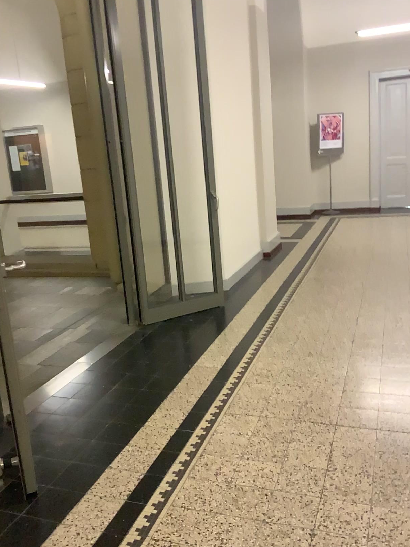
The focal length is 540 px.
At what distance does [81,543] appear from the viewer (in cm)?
210

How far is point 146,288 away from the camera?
15.9 feet

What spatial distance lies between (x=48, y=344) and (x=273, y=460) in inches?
91.8

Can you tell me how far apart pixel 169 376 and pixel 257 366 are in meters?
0.60

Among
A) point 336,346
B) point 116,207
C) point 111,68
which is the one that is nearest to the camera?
point 336,346

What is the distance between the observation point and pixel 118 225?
177 inches

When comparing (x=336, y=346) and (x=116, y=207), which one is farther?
(x=116, y=207)

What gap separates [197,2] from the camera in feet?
14.4

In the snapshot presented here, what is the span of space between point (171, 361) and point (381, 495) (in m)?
1.86

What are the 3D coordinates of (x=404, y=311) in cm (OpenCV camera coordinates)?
(162, 31, 442)

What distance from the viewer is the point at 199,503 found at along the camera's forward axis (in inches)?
90.2

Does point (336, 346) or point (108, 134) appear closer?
point (336, 346)

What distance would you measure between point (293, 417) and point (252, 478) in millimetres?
577

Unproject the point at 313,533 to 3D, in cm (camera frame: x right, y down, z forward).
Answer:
(41, 99, 208)

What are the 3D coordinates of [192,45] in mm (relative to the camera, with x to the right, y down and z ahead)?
(-108, -1909, 4473)

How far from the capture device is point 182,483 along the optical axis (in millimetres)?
2436

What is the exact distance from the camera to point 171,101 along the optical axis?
14.7 feet

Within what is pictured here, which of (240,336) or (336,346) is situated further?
(240,336)

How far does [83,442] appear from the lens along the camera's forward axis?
282 centimetres

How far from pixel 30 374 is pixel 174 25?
2961mm

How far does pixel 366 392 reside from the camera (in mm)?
3140

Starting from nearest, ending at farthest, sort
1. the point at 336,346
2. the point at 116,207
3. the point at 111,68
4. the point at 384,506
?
the point at 384,506
the point at 336,346
the point at 111,68
the point at 116,207

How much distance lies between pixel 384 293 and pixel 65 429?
10.4 ft
